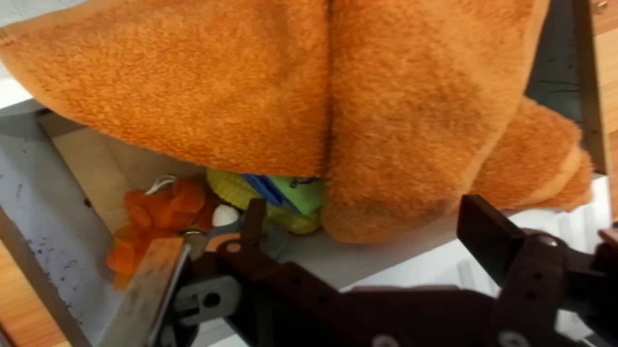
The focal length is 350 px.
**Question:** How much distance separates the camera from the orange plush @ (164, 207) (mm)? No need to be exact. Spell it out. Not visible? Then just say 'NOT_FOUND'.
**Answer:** Two hundred forty-one millimetres

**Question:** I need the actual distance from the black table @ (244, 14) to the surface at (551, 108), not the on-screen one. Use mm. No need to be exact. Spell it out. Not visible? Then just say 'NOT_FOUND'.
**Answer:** NOT_FOUND

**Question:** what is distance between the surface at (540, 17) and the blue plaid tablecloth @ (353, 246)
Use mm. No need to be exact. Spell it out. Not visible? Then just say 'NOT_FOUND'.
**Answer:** NOT_FOUND

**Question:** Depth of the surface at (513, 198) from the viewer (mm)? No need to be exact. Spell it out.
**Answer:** One hundred seventy-nine millimetres

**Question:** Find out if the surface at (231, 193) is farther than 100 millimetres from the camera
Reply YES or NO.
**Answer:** YES

